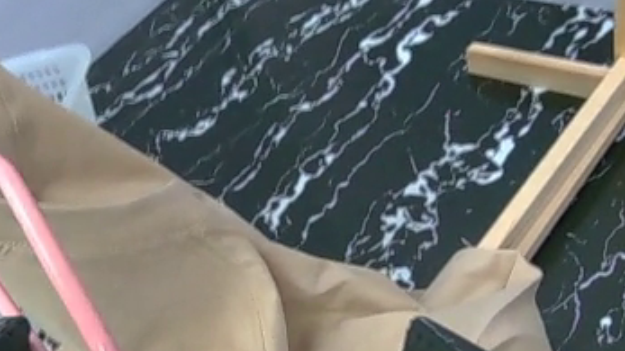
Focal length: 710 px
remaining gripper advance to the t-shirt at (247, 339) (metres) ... 0.107
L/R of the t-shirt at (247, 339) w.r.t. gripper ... right
